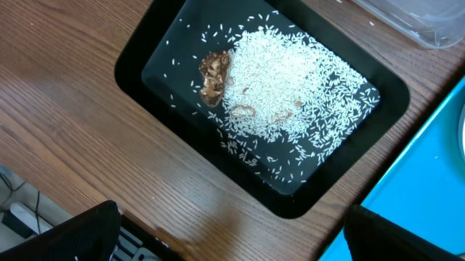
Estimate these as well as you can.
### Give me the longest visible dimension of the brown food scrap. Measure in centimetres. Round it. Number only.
6

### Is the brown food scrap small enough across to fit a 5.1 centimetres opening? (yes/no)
Yes.

